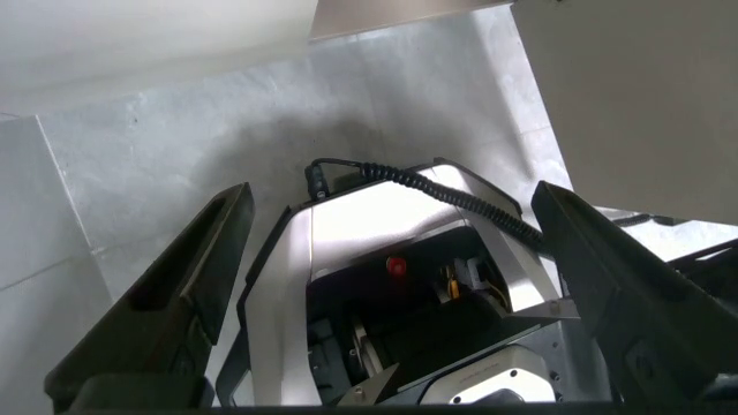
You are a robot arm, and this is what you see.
How far is the surface at 248,339 to the surface at 108,180? -> Roughly 14.1 inches
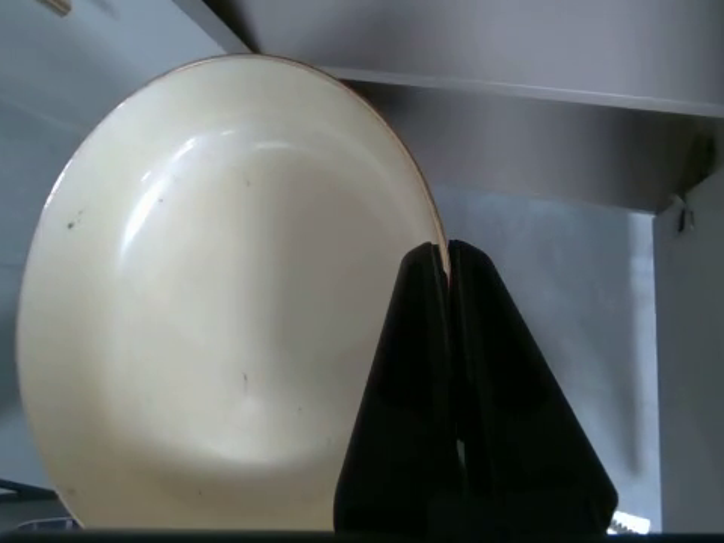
How far is the surface at 546,150 to the surface at 561,281? -> Roughly 8.3 inches
